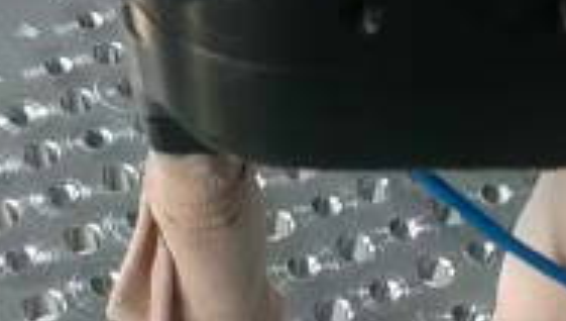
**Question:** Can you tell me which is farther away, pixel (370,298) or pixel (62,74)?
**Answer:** Pixel (62,74)

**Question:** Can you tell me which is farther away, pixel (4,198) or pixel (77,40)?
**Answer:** Pixel (77,40)

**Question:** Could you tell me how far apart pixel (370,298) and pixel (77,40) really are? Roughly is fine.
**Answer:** 11 cm

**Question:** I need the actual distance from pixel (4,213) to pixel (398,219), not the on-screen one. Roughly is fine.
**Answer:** 9 cm

